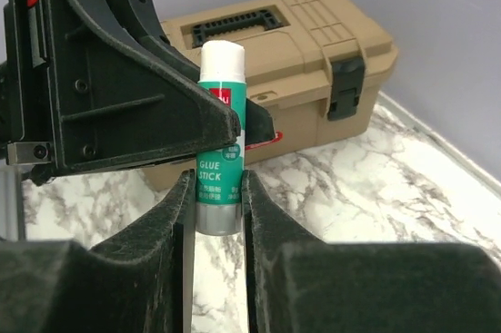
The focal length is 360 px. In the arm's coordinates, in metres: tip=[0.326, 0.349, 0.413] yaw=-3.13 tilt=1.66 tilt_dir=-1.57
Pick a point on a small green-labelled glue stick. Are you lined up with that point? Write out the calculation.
Small green-labelled glue stick: pixel (220, 168)
Going straight down, the gripper lands at: (224, 178)
Offset right in the picture ≈ 0.001 m
Offset up in the picture ≈ -0.006 m (measured in the arm's xy plane; from this camera angle, the point appears above the landing spot)
Picture right, in the arm's axes = (cos(yaw), sin(yaw)) = (cos(-3.13), sin(-3.13)) = (-1.000, -0.012)
Picture up, in the arm's axes = (-sin(yaw), cos(yaw)) = (0.012, -1.000)
Move = offset right · picture right + offset up · picture up = 0.001 · (-1.000, -0.012) + (-0.006) · (0.012, -1.000) = (-0.001, 0.006) m
Target = tip + move = (0.326, 0.349) + (-0.001, 0.006) = (0.325, 0.355) m
Distance to move = √((-0.001)² + 0.006²) = 0.006 m
Lined up (within 0.02 m)? 0.006 < 0.02, so yes
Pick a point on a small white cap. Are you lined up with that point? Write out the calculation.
Small white cap: pixel (222, 56)
Going straight down, the gripper lands at: (224, 178)
Offset right in the picture ≈ 0.004 m
Offset up in the picture ≈ 0.024 m
Picture right, in the arm's axes = (cos(yaw), sin(yaw)) = (cos(-3.13), sin(-3.13)) = (-1.000, -0.012)
Picture up, in the arm's axes = (-sin(yaw), cos(yaw)) = (0.012, -1.000)
Move = offset right · picture right + offset up · picture up = 0.004 · (-1.000, -0.012) + 0.024 · (0.012, -1.000) = (-0.004, -0.024) m
Target = tip + move = (0.326, 0.349) + (-0.004, -0.024) = (0.322, 0.325) m
Distance to move = √((-0.004)² + (-0.024)²) = 0.024 m
Lined up (within 0.02 m)? 0.024 ≥ 0.02, so no
